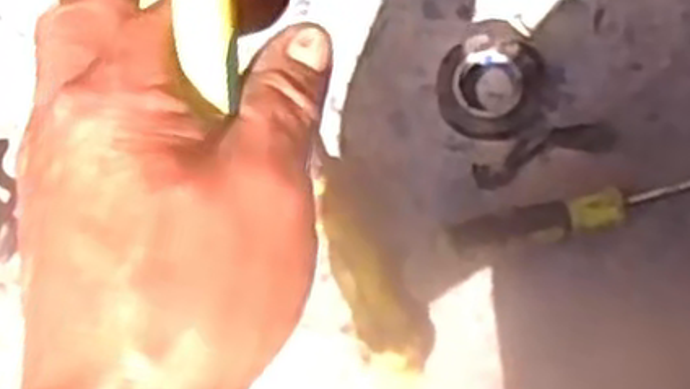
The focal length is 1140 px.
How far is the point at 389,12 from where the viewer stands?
0.653m

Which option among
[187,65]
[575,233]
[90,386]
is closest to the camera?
[90,386]

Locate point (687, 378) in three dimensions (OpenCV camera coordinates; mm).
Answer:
(183, 98, 599)

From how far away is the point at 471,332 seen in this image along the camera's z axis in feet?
1.988

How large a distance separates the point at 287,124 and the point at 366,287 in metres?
0.303

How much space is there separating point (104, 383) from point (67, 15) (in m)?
0.120

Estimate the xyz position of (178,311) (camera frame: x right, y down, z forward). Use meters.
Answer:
(-0.039, 0.027, 0.269)

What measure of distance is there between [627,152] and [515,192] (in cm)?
6.8

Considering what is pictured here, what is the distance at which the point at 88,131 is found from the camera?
11.05 inches

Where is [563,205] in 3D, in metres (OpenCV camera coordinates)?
(0.117, 0.006, 0.600)

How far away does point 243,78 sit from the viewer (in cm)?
31.5

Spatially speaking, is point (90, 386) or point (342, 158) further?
point (342, 158)

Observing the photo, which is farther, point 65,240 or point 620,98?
point 620,98

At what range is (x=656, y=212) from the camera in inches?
23.96

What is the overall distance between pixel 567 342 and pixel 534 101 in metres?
0.133

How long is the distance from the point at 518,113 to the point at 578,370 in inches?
5.66

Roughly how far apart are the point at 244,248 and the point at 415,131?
36.5 cm

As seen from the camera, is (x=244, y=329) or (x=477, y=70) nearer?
(x=244, y=329)

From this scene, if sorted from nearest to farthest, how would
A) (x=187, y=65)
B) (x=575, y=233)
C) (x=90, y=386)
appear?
1. (x=90, y=386)
2. (x=187, y=65)
3. (x=575, y=233)

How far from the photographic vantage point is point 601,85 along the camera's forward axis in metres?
0.629

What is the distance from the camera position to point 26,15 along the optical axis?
671 mm

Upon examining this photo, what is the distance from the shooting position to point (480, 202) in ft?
2.004

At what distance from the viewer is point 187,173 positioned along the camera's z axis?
0.277m
